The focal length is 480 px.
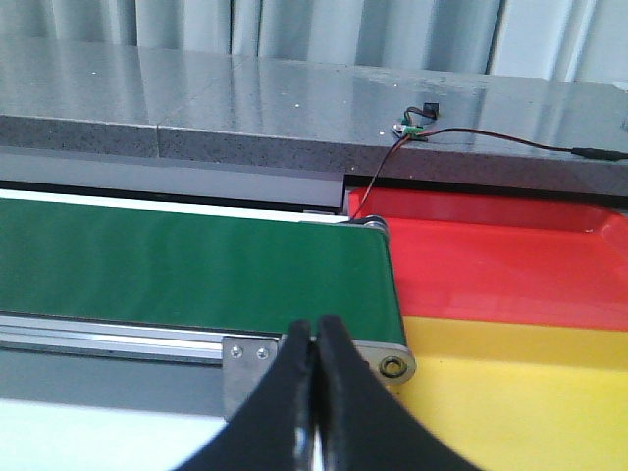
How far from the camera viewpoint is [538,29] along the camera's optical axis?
1094 mm

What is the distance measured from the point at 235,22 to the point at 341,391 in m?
1.138

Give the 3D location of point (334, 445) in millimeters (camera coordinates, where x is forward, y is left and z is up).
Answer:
(70, -3, -32)

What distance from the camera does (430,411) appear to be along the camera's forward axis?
0.327 meters

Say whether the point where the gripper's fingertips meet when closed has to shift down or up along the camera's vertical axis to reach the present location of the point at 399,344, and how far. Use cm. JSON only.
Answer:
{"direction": "down", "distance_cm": 3.9}

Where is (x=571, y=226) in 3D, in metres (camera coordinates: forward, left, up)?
(0.593, -0.317, -0.003)

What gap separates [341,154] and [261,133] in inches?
3.82

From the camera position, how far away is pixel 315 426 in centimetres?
9.2

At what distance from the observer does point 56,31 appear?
1133 millimetres

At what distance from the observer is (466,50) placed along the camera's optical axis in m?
1.146

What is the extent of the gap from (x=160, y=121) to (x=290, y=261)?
0.313m

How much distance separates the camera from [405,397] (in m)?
0.337

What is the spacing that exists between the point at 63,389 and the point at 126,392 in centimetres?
4.2

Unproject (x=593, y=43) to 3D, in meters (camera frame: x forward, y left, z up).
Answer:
(1.101, -0.638, 0.407)

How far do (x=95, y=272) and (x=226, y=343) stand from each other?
11.3cm

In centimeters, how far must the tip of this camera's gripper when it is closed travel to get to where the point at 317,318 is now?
18.9

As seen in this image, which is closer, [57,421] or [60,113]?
[57,421]

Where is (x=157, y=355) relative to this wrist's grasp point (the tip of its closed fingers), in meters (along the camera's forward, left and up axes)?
(0.182, 0.097, -0.049)

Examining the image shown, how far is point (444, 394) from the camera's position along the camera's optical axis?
13.44 inches

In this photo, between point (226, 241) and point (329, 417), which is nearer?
point (329, 417)

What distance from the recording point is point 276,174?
0.593m

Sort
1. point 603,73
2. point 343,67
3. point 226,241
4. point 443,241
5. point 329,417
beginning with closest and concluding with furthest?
point 329,417 < point 226,241 < point 443,241 < point 343,67 < point 603,73

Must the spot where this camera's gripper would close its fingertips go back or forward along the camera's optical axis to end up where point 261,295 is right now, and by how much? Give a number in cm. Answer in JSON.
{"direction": "forward", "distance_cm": 20.4}

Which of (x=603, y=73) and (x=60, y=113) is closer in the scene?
(x=60, y=113)

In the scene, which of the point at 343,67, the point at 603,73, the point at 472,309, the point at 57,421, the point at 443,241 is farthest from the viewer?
the point at 603,73

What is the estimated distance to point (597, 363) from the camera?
376 mm

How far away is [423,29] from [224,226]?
913 millimetres
